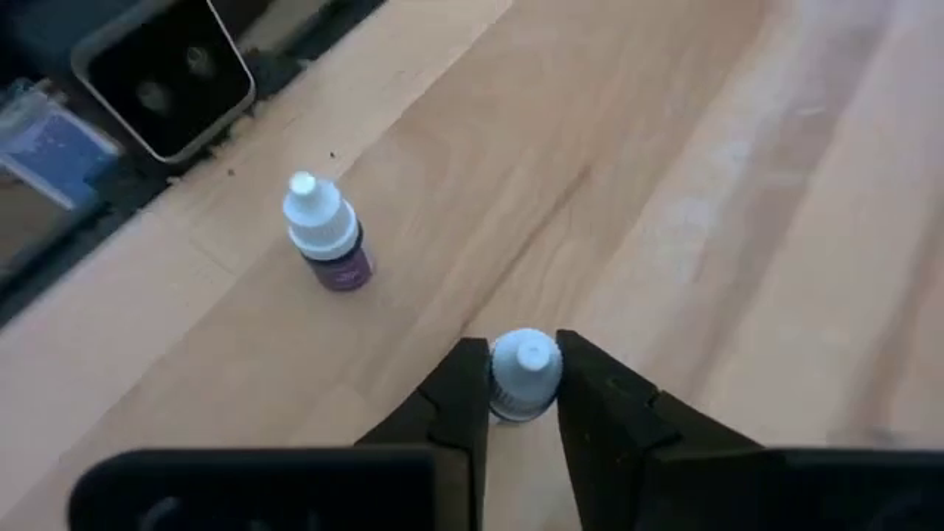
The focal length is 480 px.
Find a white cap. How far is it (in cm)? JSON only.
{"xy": [525, 353], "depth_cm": 8.8}
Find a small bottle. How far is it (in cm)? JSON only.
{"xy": [326, 230], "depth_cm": 12.0}
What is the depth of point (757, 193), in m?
0.174
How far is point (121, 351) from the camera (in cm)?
14.1
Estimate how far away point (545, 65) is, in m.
0.194
